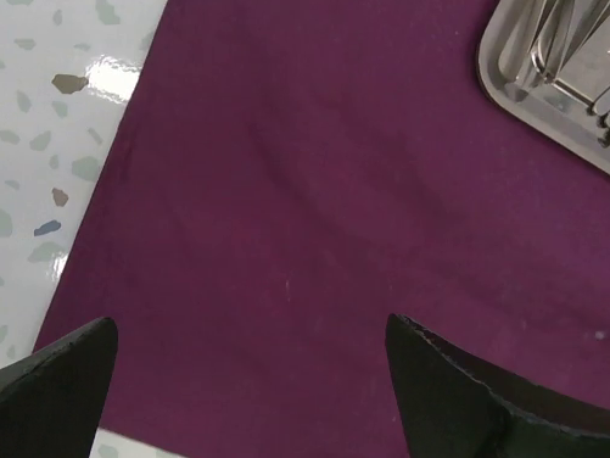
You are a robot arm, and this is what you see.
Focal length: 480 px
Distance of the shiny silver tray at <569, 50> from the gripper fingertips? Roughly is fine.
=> 29 centimetres.
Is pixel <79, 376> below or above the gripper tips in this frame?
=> Below.
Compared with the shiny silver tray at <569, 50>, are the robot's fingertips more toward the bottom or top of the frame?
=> Bottom.
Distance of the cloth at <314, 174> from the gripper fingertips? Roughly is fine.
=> 17 centimetres.
